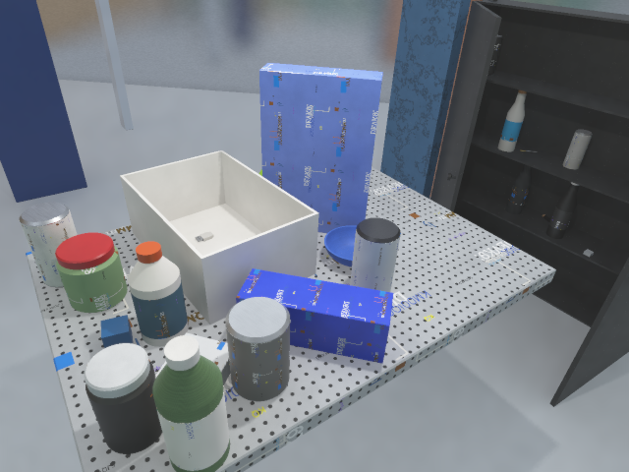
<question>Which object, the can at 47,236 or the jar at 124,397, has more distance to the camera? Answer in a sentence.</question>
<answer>Of the can at 47,236 and the jar at 124,397, the camera is farther from the can.</answer>
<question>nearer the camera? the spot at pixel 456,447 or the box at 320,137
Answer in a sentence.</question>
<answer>Comparing how far the spot at pixel 456,447 and the box at 320,137 are from the camera, the nearer is the box at 320,137.</answer>
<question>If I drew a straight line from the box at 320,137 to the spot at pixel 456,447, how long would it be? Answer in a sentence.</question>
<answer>From the box at 320,137 to the spot at pixel 456,447 it is 37.3 in.</answer>
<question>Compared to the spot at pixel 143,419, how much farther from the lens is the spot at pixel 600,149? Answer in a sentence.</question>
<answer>With the spot at pixel 143,419 set to zero depth, the spot at pixel 600,149 sits at 42.9 in.</answer>
